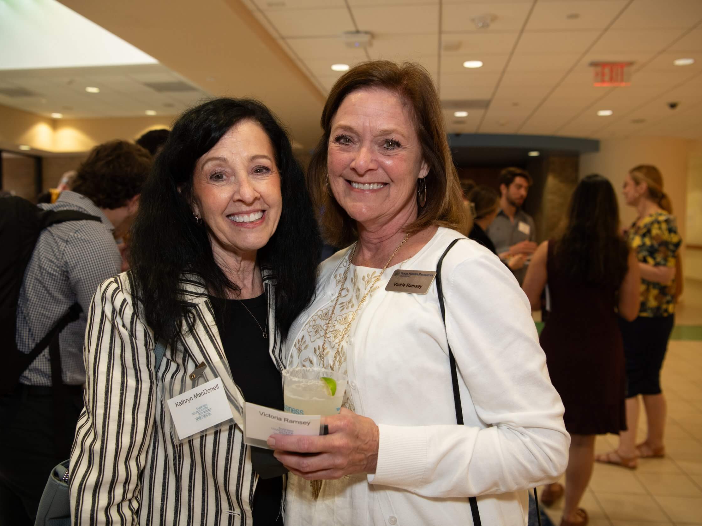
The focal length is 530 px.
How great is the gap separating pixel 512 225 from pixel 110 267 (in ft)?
12.9

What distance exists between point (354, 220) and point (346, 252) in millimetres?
113

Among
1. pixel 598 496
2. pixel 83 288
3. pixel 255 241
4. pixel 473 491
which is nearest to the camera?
pixel 473 491

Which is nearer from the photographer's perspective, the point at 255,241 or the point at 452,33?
the point at 255,241

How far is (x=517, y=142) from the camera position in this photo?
1288 centimetres

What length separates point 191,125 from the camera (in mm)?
1377

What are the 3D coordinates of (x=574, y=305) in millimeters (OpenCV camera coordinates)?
(1206, 229, 2837)

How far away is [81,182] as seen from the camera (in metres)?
2.37

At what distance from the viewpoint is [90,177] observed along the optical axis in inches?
93.0

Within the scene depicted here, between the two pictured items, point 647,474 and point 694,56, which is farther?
point 694,56

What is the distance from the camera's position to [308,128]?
11607 mm

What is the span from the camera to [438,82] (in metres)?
7.73

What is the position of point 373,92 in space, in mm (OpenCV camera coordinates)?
(58, -437, 1359)

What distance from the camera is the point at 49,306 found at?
6.42 ft

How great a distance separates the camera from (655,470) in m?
3.77

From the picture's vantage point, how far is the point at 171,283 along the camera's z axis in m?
1.32

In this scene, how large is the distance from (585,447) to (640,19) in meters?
4.35

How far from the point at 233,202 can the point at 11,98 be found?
10915mm

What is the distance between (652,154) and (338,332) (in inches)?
510

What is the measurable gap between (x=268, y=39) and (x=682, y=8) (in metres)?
4.10

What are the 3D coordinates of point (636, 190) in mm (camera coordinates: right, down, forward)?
(2256, -577, 4157)

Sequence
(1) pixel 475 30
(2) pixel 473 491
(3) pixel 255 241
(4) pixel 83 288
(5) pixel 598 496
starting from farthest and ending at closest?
(1) pixel 475 30 → (5) pixel 598 496 → (4) pixel 83 288 → (3) pixel 255 241 → (2) pixel 473 491
